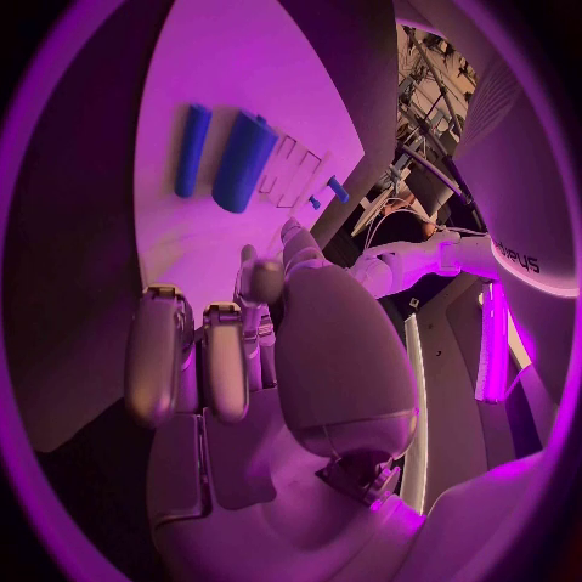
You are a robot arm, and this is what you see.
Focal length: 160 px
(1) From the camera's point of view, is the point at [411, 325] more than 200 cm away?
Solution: yes
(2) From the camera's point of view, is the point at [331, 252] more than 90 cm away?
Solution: yes
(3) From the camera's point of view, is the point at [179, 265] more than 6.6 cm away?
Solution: yes
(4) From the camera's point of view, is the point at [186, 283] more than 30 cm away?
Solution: no
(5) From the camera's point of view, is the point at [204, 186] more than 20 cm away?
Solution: no
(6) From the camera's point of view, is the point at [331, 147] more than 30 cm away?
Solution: no
